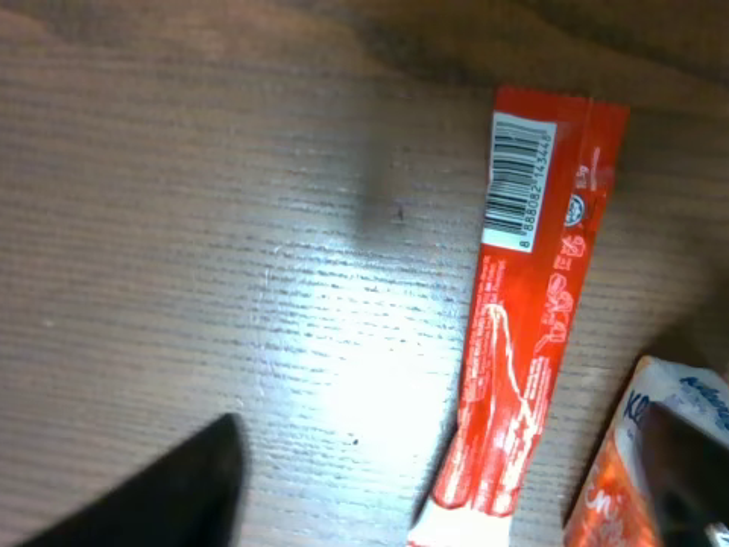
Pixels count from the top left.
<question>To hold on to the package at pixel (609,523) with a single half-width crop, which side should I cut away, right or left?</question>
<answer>left</answer>
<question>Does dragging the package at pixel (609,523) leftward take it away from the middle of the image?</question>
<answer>no</answer>
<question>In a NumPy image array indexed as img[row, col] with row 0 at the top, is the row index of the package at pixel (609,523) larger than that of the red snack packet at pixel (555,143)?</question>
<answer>yes</answer>
